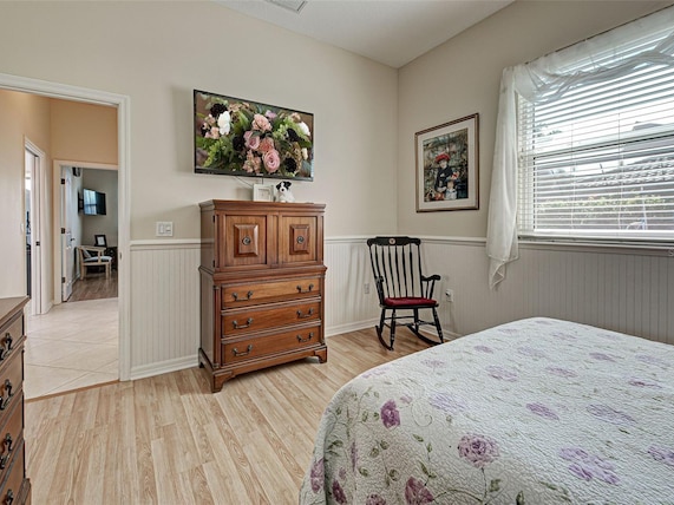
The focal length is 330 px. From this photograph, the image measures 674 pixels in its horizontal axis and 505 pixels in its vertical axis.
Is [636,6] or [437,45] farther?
[437,45]

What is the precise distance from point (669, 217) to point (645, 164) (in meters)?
0.37

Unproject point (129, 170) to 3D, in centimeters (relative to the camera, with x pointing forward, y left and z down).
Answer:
(242, 153, -60)

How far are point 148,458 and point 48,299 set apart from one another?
4.14 metres

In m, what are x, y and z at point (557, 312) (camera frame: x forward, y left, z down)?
(2.54, -1.68, 0.45)

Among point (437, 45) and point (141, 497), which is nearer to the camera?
point (141, 497)

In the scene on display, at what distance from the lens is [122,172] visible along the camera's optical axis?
239 cm

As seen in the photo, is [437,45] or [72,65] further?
[437,45]

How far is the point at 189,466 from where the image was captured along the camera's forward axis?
1584 millimetres

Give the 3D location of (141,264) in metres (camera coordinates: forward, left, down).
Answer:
(2.49, 1.48, 0.09)

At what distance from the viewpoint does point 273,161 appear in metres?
2.86

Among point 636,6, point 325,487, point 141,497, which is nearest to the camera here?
point 325,487

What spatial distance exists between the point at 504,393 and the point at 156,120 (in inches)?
111

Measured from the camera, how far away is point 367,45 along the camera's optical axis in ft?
11.2

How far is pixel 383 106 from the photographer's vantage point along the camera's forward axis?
3.82m

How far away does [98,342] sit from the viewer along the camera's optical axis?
324 centimetres

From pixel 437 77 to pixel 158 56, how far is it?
258 cm

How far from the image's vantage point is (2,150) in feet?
10.2

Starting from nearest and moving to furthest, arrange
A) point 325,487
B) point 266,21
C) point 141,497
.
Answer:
point 325,487, point 141,497, point 266,21

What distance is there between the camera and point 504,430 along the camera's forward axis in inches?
31.2

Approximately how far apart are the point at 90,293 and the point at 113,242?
3.67m

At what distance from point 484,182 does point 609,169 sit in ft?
2.94

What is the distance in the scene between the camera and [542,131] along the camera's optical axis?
8.66 ft
